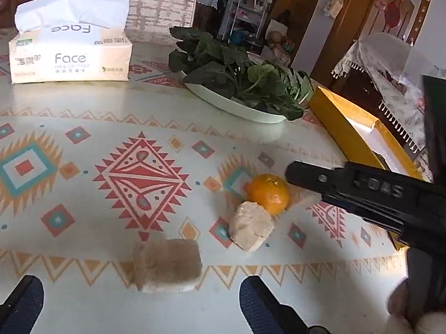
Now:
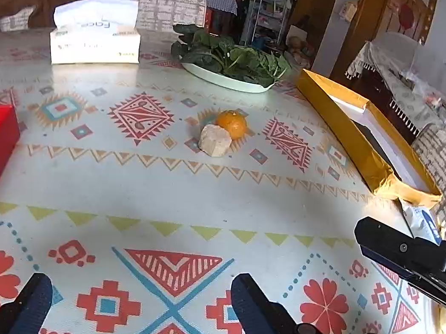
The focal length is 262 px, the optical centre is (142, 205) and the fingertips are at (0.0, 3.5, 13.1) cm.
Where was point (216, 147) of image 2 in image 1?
[257, 242]
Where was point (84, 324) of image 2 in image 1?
out of view
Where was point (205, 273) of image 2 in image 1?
out of view
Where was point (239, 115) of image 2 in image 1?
[282, 184]
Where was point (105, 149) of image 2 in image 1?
[98, 257]
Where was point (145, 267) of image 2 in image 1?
out of view
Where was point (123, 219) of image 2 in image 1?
out of view
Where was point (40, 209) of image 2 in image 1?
out of view
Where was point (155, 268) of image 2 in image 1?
out of view
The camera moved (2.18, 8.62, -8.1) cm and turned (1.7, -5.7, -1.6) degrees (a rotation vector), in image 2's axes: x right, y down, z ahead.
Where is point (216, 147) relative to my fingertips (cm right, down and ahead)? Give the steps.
Match in image 1: (257, 242)
Lens distortion: large, but it has little effect on this depth
Without the rotation = (257, 242) rotated by (-1.7, 5.7, 1.6) degrees = (289, 256)
Disparity in y = 256 - 147 = 109 px
Pixels from centre = 256 - 205 = 51 px
Depth = (focal length * move down - pixels from centre * move ahead) / disparity = (262 * 8.62 - 51 * (-8.1)) / 109 = (2258.44 - (-413.1)) / 109 = 2671.54 / 109 = 24.5 cm
Right of the camera: about 7.3 cm
Down from the camera: about -5.6 cm
From the fingertips = (right, down, depth) - fingertips = (7.3, -5.6, 24.5) - (0.0, 3.5, 13.1) = (7.3, -9.1, 11.4) cm
Is that point where the fingertips would close? no
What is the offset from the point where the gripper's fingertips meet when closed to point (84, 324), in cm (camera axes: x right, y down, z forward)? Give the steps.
Match in image 1: out of view, so can't triangulate
Depth by eye: about 13.8 cm
Right of the camera: about -3.3 cm
Down from the camera: about 6.9 cm
From the fingertips = (right, down, depth) - fingertips = (-3.3, 6.9, 13.8) - (0.0, 3.5, 13.1) = (-3.3, 3.4, 0.7) cm
Is that point where the fingertips would close? no
